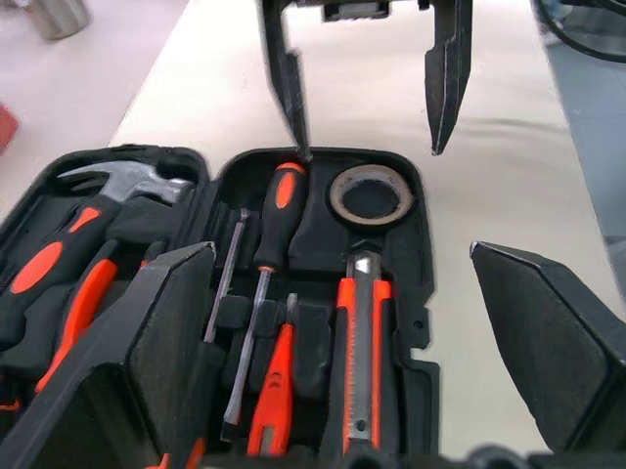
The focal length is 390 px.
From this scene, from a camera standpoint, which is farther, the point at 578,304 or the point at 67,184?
the point at 67,184

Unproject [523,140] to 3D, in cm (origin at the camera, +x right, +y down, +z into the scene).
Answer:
(15.9, -7.2, 29.1)

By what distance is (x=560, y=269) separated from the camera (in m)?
0.076

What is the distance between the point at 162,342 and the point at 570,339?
71mm

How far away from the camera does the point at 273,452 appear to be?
0.558 ft

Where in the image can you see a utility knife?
(364, 342)

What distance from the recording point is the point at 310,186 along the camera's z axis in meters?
0.262

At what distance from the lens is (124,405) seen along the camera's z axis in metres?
0.061

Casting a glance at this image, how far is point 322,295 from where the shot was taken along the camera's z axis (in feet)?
0.732

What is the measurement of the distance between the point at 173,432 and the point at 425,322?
0.148 m

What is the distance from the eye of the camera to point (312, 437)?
0.182 metres

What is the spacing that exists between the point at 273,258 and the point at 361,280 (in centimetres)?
5.4

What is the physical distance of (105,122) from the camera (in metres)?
0.365

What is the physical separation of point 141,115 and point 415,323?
314 millimetres

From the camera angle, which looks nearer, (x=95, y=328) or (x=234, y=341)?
(x=95, y=328)

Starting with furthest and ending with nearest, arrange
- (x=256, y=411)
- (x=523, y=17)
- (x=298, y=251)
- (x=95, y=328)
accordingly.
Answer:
(x=523, y=17)
(x=298, y=251)
(x=256, y=411)
(x=95, y=328)

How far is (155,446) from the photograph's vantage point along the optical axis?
68 mm

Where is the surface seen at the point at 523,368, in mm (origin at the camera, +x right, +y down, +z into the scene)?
(43, 28, 79)
